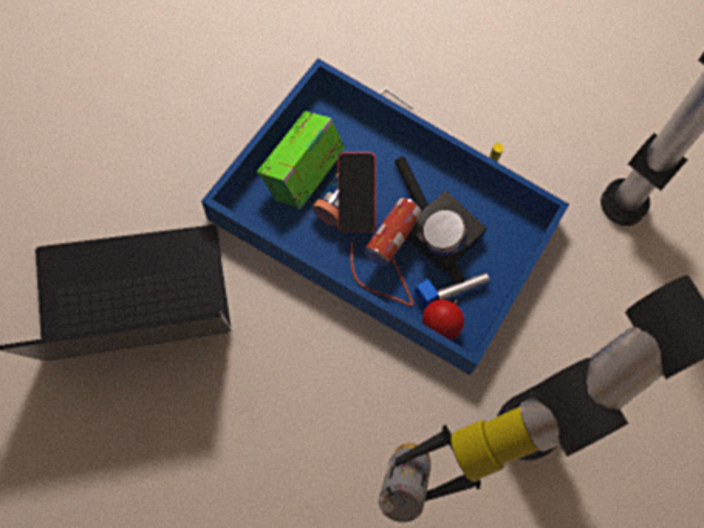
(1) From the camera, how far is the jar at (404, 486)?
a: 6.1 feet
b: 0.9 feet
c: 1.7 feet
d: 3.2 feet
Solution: d: 3.2 feet
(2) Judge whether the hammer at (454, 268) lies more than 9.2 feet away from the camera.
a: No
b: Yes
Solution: a: No
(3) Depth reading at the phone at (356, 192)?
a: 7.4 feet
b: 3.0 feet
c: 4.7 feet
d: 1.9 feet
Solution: c: 4.7 feet
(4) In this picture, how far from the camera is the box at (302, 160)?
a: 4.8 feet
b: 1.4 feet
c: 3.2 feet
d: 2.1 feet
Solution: a: 4.8 feet
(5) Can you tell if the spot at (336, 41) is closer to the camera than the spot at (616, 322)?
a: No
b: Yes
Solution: a: No
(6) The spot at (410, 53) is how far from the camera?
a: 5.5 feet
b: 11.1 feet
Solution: a: 5.5 feet
